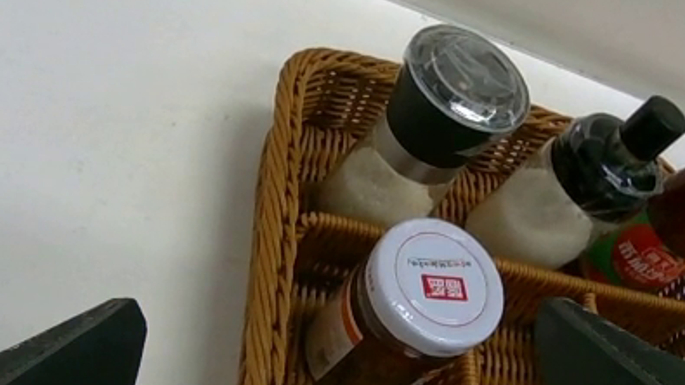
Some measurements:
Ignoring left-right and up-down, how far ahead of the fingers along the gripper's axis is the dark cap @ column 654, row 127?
17.0 centimeters.
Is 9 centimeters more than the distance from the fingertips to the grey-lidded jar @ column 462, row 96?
No.
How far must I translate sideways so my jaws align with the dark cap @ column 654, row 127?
Right 15.0 centimeters.
